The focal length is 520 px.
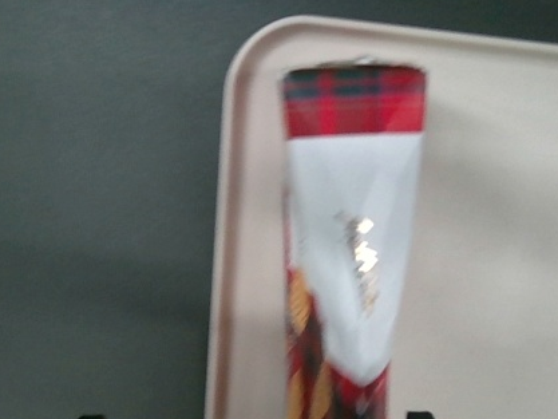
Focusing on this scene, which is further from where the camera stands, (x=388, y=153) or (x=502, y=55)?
(x=502, y=55)

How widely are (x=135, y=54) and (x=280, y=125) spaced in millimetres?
74

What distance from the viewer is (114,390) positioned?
287mm

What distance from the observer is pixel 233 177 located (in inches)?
10.07

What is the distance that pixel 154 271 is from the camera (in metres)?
0.270

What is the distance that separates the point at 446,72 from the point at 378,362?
15.5 cm

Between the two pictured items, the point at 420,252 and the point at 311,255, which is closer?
the point at 311,255

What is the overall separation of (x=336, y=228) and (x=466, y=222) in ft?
0.453

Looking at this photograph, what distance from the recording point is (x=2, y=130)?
0.842 ft

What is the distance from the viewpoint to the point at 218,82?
24.9 cm

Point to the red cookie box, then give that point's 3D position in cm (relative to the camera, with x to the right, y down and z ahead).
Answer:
(348, 328), at (2.0, 3.4, 14.3)

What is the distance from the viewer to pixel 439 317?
0.270 meters

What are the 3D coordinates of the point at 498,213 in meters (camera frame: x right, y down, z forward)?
(0.110, 0.002, 0.258)

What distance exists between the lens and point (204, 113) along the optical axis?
252 mm

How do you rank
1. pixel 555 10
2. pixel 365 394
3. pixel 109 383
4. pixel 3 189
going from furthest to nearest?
pixel 109 383 > pixel 3 189 > pixel 555 10 > pixel 365 394

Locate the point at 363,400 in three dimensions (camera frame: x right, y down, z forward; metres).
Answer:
(0.024, 0.055, 0.144)

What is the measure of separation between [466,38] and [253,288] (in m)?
0.156

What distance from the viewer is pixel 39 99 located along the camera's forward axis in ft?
0.830
